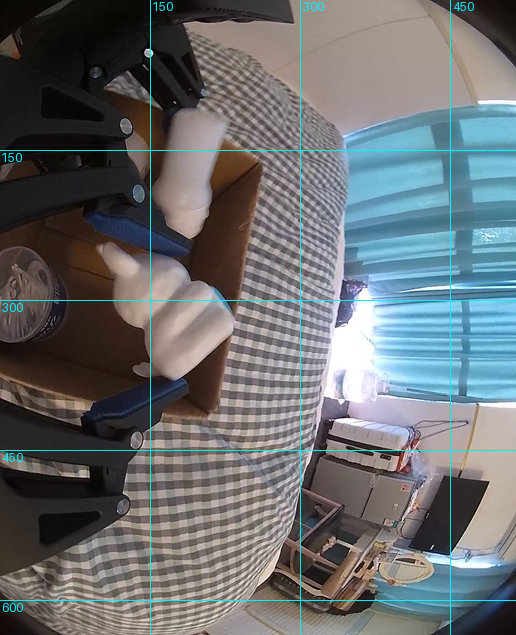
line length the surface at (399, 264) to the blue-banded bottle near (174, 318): 1777 millimeters
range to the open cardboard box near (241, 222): 188 millimeters
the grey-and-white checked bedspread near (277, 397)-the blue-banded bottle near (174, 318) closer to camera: The blue-banded bottle
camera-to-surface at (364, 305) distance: 1966 millimeters
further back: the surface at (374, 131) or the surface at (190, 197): The surface at (374, 131)
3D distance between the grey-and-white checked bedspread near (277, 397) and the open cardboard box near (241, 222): 234 millimeters
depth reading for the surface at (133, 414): 73 millimeters
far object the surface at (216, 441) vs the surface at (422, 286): The surface at (422, 286)
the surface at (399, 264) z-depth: 1456 millimeters
